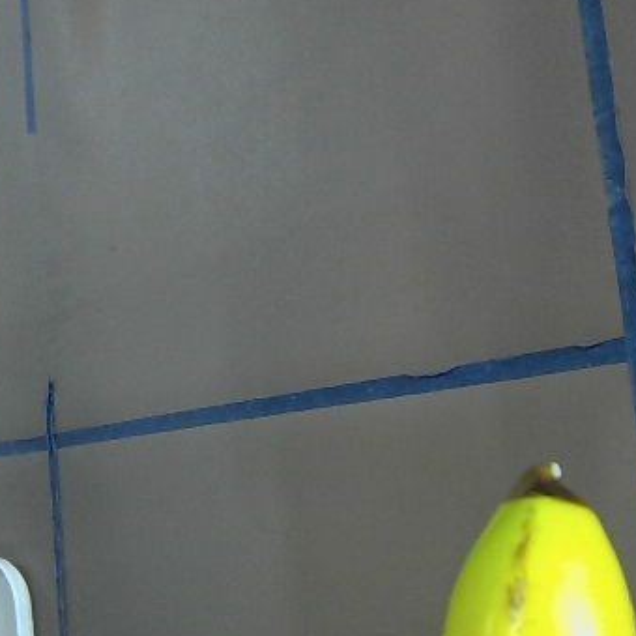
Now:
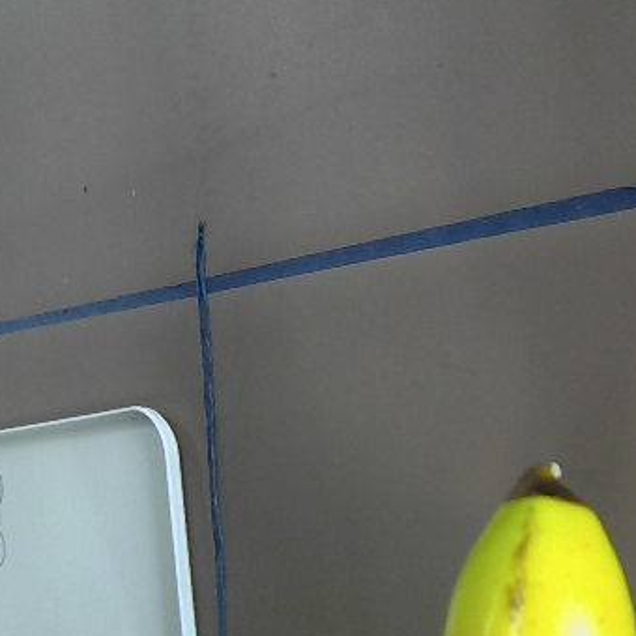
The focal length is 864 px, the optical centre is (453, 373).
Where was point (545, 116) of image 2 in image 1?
[340, 307]
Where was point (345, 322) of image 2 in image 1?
[177, 484]
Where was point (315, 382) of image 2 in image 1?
[152, 539]
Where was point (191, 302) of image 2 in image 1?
[43, 455]
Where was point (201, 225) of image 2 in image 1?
[51, 383]
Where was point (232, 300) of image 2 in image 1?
[80, 455]
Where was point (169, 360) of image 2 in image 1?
[22, 511]
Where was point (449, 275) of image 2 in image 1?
[265, 445]
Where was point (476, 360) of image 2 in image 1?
[289, 525]
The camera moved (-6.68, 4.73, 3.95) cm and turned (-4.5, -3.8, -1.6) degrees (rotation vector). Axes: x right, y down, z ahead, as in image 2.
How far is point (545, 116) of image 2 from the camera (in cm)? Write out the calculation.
In image 1: (340, 307)
Lens distortion: small
Without the rotation = (340, 307) rotated by (4.5, 3.8, 1.6) degrees = (400, 236)
Shift in x = 400 - 545 = -145 px
Pixels from centre = 400 - 453 = -53 px
Depth = (focal length · move right - pixels from centre · move ahead) / shift = (864 · (-6.68) - (-53) · 3.95) / (-145) = (-5771.52 - (-209.35)) / (-145) = -5562.17 / (-145) = 38.4 cm
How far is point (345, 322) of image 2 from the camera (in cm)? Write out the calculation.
In image 1: (177, 484)
Lens distortion: small
Without the rotation = (177, 484) rotated by (4.5, 3.8, 1.6) degrees = (239, 407)
Shift in x = 239 - 345 = -106 px
Pixels from centre = 239 - 453 = -214 px
Depth = (focal length · move right - pixels from centre · move ahead) / shift = (864 · (-6.68) - (-214) · 3.95) / (-106) = (-5771.52 - (-845.3)) / (-106) = -4926.22 / (-106) = 46.5 cm
